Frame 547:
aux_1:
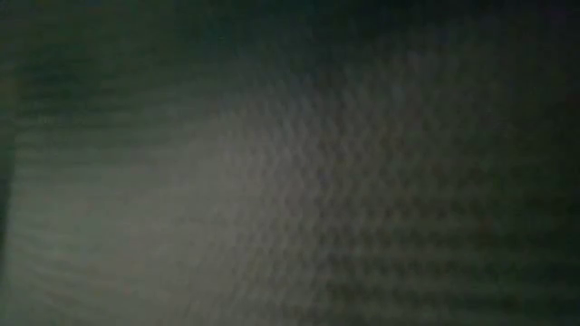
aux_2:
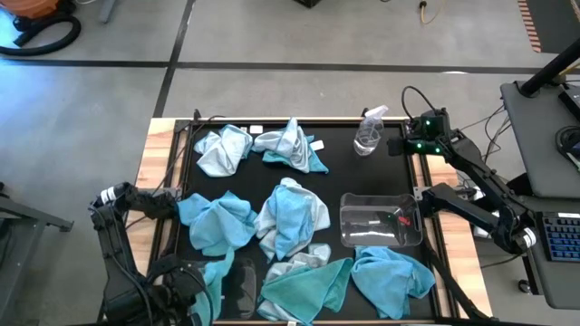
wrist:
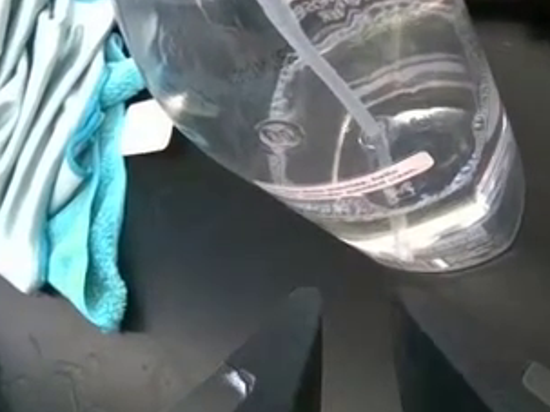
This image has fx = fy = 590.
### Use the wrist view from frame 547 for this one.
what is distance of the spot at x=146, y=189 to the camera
Somewhere near 36.3 centimeters.

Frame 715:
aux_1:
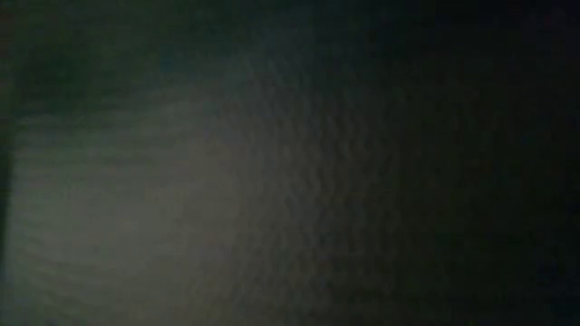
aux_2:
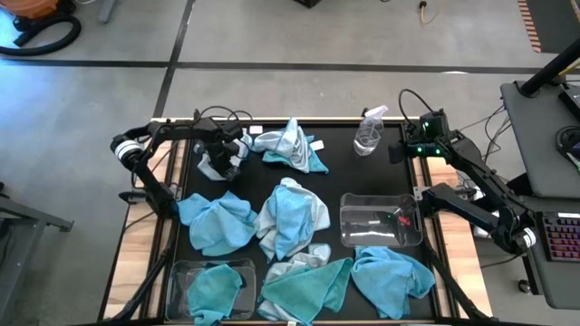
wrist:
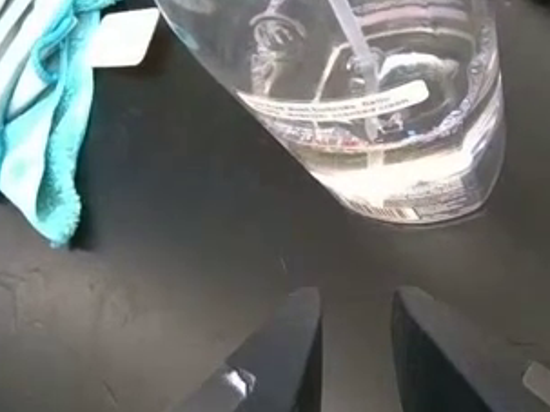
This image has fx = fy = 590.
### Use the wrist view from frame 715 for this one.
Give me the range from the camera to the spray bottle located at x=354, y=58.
Maybe 14.0 centimeters.

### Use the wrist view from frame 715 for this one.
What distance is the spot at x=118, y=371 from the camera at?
It's about 29.2 centimeters away.

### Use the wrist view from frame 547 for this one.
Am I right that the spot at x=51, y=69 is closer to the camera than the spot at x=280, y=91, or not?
No

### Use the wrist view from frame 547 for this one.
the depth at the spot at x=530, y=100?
It's roughly 26.2 centimeters from the lens.

